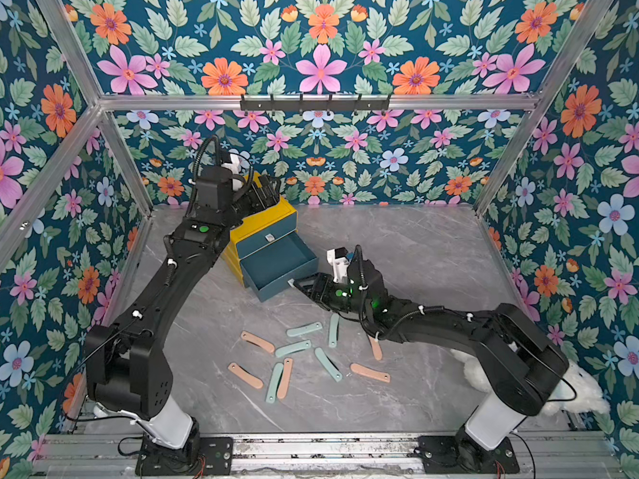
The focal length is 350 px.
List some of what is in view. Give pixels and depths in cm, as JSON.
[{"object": "teal top drawer", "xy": [261, 238], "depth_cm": 88.1}, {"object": "mint knife", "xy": [317, 326], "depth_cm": 93.8}, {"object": "aluminium base rail", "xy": [256, 456], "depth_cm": 76.3}, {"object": "black hook rail", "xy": [360, 105], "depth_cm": 91.4}, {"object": "mint knife diagonal", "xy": [334, 371], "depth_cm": 86.6}]
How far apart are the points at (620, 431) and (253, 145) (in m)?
1.127
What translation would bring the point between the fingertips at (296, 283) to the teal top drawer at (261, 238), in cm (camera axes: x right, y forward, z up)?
-8.7, 2.5, 11.0
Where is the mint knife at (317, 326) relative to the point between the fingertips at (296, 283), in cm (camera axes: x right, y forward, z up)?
5.8, 8.3, -12.6
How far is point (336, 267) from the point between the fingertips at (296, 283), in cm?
11.2
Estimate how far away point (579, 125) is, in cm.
84.1
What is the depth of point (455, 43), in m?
0.845
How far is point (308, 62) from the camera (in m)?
0.880
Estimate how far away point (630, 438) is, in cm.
72.1
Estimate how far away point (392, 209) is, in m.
1.228
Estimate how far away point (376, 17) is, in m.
0.799
